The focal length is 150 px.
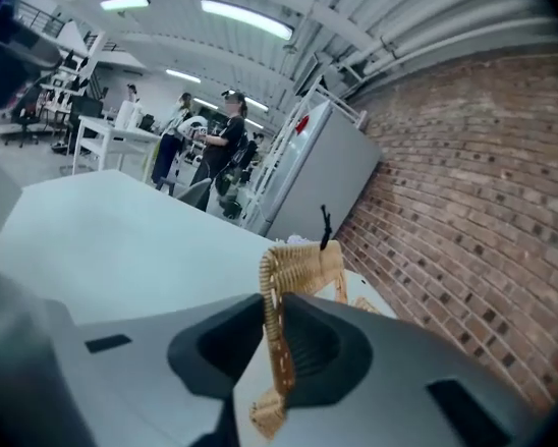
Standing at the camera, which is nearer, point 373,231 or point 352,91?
point 373,231

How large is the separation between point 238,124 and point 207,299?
5.274ft

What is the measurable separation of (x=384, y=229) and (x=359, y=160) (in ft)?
1.587

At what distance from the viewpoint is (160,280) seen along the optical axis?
0.714 feet

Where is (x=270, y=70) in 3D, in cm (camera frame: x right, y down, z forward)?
(-15.8, -308.4, 228.6)

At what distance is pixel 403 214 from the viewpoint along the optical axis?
73.7cm

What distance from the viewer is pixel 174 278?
0.787 ft

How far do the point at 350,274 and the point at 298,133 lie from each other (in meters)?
0.988

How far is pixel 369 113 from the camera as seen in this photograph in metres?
1.311

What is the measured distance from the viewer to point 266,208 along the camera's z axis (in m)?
1.070

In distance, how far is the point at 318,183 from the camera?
0.943 meters

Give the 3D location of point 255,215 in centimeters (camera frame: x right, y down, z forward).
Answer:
(-21.3, -7.2, 135.4)

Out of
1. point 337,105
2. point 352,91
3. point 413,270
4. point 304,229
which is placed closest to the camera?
point 413,270

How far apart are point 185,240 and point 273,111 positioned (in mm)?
4617

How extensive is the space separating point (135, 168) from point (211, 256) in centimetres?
350.8

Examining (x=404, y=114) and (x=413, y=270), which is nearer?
(x=413, y=270)

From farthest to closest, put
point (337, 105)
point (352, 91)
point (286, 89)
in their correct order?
point (286, 89) > point (352, 91) > point (337, 105)

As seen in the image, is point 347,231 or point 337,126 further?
point 347,231

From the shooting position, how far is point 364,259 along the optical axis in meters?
0.892

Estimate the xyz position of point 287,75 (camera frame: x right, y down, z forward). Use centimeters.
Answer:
(19.4, -297.2, 233.8)

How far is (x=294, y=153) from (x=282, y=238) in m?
0.584

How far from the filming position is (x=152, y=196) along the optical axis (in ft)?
1.398

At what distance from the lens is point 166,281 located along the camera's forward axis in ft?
0.734
